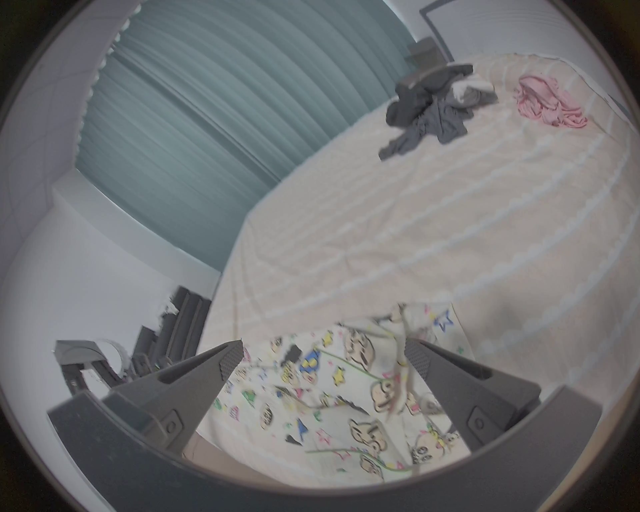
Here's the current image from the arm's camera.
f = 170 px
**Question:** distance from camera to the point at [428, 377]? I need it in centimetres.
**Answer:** 6.6 cm

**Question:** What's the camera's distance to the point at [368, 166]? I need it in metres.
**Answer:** 0.505 m

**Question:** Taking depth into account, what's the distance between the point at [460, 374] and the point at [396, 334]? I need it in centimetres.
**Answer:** 13.9 cm

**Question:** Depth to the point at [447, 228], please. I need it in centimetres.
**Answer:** 23.2 cm

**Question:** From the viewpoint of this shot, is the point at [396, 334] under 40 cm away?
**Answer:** yep

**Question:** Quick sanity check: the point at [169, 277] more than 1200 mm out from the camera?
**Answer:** yep

